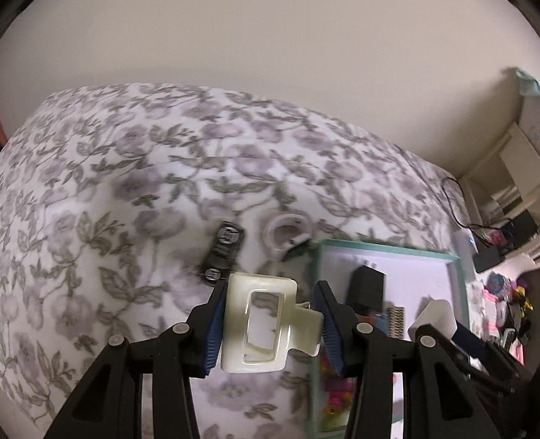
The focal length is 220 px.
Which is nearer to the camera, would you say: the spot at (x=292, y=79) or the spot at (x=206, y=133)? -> the spot at (x=206, y=133)
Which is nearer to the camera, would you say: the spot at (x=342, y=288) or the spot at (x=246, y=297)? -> the spot at (x=246, y=297)
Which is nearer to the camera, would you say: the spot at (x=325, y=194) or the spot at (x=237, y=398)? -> the spot at (x=237, y=398)
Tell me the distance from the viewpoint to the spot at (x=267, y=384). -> 7.1 in
